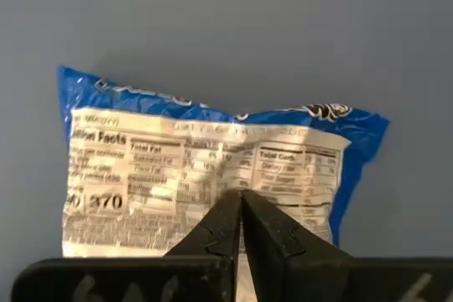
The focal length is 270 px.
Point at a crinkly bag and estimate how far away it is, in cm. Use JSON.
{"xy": [162, 150], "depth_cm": 10.0}
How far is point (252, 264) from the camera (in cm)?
8.8
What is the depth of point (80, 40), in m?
0.115
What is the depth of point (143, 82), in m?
0.119
